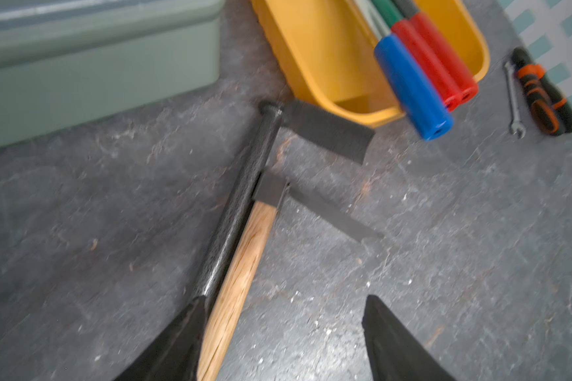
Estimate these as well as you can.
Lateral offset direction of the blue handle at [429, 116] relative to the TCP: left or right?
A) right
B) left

A)

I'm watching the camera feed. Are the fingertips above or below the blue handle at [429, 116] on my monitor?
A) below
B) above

A)

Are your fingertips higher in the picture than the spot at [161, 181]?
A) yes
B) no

B)

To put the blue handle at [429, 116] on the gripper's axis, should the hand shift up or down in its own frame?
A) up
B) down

A)

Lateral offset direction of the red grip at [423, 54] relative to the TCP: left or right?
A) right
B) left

A)

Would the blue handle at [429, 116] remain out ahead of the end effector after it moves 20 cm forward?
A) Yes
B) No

B)

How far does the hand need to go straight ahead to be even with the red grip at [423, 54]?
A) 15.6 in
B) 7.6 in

B)

